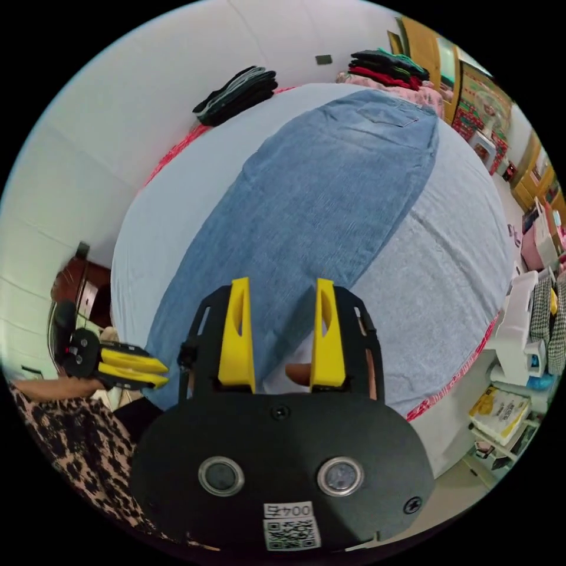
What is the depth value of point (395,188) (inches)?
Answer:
8.2 inches
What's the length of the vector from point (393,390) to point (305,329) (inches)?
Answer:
5.7 inches
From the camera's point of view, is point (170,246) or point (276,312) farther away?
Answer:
point (170,246)
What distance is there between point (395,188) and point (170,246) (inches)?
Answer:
21.4 inches
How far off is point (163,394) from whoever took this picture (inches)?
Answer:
9.8 inches
